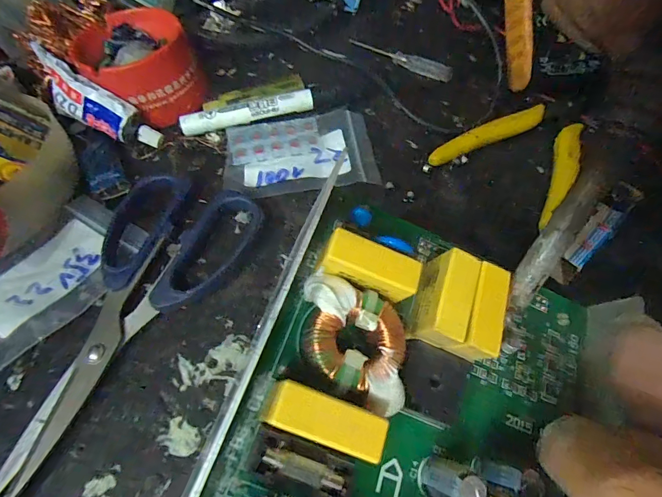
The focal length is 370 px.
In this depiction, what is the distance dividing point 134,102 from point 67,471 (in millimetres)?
223

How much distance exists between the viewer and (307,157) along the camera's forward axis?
0.797 ft

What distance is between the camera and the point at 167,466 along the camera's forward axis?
16.1 centimetres

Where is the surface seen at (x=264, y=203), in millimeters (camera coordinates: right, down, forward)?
(-41, -28, 229)

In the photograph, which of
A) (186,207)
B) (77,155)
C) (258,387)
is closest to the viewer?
(258,387)

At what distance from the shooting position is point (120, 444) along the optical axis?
16.6cm

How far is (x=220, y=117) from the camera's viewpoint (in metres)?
0.26

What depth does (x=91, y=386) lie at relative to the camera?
0.573 ft

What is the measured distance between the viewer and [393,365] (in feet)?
0.31

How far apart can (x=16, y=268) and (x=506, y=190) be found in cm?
29.8

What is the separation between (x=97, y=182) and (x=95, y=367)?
0.12m

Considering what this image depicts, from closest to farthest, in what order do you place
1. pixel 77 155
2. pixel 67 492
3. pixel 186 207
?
1. pixel 67 492
2. pixel 186 207
3. pixel 77 155

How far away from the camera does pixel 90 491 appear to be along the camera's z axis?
0.16 metres

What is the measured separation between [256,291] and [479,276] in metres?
0.13

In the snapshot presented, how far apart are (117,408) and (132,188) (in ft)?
0.45

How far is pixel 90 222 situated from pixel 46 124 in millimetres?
86

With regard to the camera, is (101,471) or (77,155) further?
(77,155)

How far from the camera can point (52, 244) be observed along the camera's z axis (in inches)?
8.79

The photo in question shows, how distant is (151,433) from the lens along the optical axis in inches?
6.61

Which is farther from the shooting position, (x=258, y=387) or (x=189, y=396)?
(x=189, y=396)

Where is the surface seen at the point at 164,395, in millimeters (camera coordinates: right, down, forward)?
(-79, 70, 177)

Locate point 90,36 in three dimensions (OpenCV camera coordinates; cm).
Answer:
(-17.9, -15.8, 27.8)
